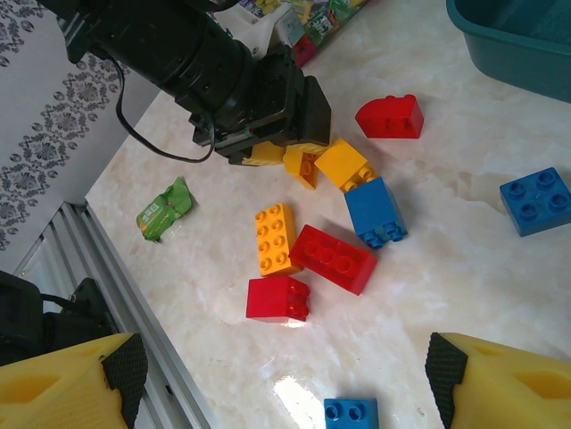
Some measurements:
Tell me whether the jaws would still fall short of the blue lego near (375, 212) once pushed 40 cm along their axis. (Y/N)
N
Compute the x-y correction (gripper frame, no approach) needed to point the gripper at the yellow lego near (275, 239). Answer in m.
left 0.009 m, down 0.079 m
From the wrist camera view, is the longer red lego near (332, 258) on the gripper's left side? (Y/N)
N
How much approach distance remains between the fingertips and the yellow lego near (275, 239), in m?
0.202 m
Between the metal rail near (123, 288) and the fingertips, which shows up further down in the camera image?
the fingertips
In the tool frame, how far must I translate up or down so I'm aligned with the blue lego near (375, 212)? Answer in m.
down 0.035 m
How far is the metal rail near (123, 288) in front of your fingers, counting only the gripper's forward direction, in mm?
294 mm
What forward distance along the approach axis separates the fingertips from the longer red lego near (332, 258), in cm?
16.1 cm
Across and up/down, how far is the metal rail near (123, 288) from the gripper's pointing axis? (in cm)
left 20.6 cm, down 20.1 cm
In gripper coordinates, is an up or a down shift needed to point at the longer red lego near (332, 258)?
down
